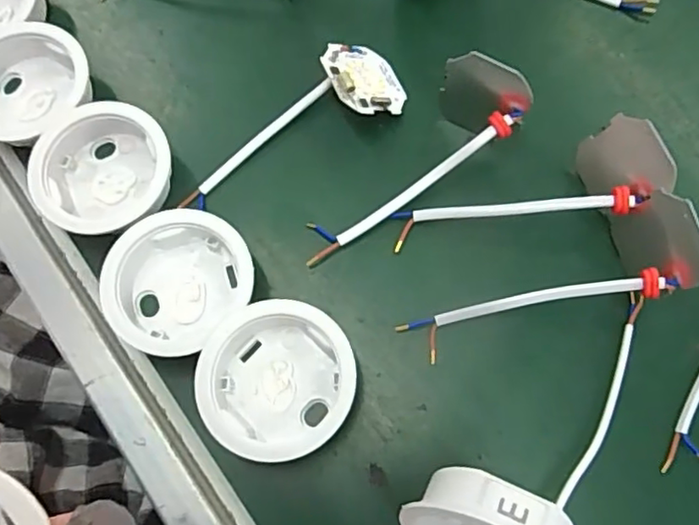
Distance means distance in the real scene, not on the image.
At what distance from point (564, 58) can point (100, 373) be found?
30.1cm

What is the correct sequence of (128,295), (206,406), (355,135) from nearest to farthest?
(206,406), (128,295), (355,135)

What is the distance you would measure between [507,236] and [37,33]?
284 millimetres

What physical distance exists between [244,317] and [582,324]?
0.167m

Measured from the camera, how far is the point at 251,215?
334mm

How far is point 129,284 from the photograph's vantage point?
0.316m

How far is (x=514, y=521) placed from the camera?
21.7cm

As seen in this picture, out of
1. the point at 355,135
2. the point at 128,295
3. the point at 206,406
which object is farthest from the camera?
the point at 355,135

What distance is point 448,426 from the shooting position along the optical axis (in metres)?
0.291

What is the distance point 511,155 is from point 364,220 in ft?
0.298

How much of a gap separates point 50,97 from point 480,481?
0.316 metres

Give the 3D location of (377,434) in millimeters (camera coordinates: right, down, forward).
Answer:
(13, 83, 293)

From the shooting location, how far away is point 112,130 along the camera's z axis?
0.354 m

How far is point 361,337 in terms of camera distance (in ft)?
1.010

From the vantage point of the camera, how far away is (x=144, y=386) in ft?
1.020

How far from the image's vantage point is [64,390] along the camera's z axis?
0.446 metres

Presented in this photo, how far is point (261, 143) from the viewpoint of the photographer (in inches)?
13.75

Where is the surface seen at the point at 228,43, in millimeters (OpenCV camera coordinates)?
(-72, -132, 381)

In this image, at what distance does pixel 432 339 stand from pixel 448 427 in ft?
0.140

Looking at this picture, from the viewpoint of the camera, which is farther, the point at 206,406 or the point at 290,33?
the point at 290,33

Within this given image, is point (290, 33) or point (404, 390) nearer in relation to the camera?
point (404, 390)

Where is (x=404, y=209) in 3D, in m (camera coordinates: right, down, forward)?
(0.029, -0.027, 0.321)

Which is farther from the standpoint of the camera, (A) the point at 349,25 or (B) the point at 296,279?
(A) the point at 349,25
